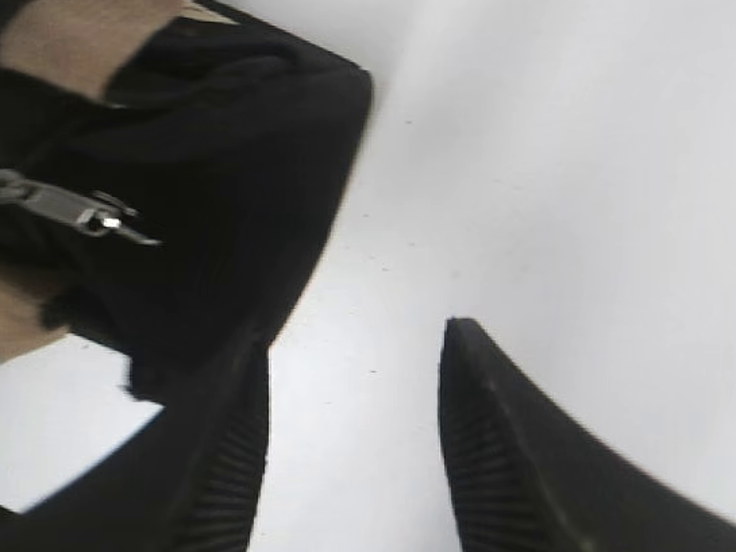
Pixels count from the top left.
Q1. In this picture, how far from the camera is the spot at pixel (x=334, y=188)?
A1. 325 mm.

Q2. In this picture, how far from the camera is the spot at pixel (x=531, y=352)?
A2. 349 mm.

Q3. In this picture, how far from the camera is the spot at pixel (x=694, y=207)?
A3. 331 mm.

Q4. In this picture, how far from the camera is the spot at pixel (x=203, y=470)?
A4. 75 mm.

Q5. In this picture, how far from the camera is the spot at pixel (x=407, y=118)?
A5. 327 mm.

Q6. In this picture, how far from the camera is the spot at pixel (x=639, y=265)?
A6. 338 mm.

